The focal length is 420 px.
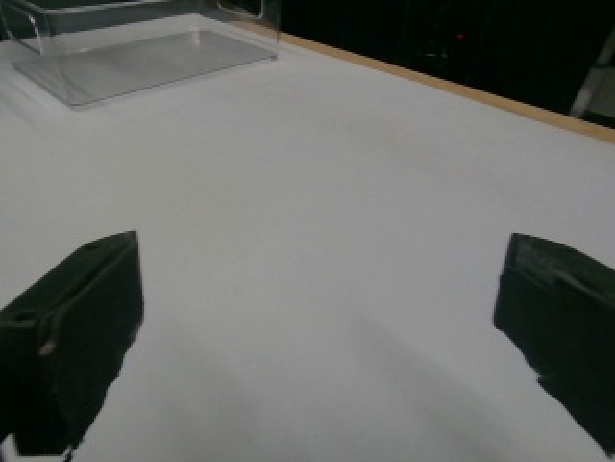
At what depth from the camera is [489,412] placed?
0.167 m

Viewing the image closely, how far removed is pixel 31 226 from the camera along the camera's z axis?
0.755ft

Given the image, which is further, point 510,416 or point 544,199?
point 544,199

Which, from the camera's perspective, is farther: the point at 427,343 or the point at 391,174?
the point at 391,174

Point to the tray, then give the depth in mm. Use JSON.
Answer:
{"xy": [127, 49], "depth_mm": 355}

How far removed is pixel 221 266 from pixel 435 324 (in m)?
0.109

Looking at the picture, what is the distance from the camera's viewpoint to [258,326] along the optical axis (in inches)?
7.45

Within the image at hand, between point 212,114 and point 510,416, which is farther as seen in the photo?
point 212,114

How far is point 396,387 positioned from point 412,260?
0.261 feet

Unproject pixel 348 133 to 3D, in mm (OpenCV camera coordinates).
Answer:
(33, -80, 347)

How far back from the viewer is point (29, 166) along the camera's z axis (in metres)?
0.276

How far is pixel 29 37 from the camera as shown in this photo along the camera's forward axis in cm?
33.7

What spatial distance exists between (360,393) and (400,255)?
0.295ft

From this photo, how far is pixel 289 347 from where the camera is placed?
0.182 metres

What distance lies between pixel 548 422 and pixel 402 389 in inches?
2.18

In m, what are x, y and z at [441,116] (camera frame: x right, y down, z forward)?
(0.119, -0.103, 0.384)

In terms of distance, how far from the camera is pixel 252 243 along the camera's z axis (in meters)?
0.233

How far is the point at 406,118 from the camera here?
0.375 metres
